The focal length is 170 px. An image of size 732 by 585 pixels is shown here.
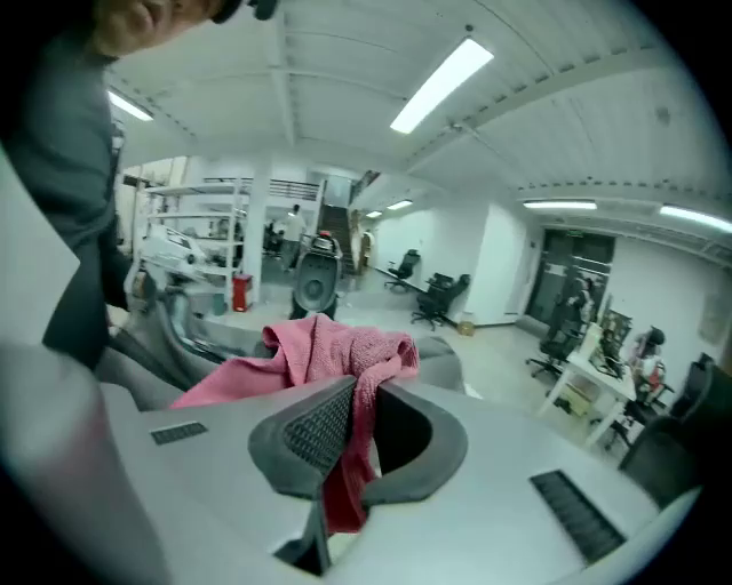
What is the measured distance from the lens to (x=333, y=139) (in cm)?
240.2

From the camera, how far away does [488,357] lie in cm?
217.0

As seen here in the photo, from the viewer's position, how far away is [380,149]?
100.22 inches

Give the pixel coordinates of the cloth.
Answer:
(326, 355)

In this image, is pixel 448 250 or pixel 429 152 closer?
pixel 429 152

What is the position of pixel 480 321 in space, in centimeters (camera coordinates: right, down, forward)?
(246.7, 65.1, 315.2)

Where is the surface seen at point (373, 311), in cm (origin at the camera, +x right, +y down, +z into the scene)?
(22.8, 41.7, 339.6)

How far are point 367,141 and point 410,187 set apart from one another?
199.7 centimetres

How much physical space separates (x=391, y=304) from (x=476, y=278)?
178.3cm

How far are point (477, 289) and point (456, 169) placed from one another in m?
2.267

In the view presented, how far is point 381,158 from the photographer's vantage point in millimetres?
2764

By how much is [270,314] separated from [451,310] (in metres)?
3.238

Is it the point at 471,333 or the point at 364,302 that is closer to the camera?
the point at 471,333

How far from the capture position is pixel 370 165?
2774 millimetres

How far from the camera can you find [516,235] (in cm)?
288.2

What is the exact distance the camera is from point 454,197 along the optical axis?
3266mm

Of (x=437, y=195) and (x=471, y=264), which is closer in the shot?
(x=471, y=264)

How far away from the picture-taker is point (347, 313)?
308.5cm
